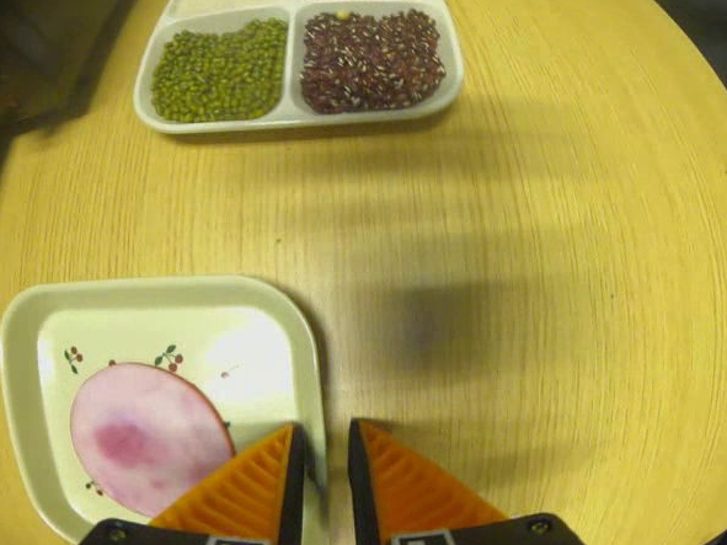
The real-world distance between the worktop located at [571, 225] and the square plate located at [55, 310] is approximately 0.26 m.
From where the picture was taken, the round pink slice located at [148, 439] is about 0.14 m away.
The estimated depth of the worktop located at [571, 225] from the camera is 0.18 m.
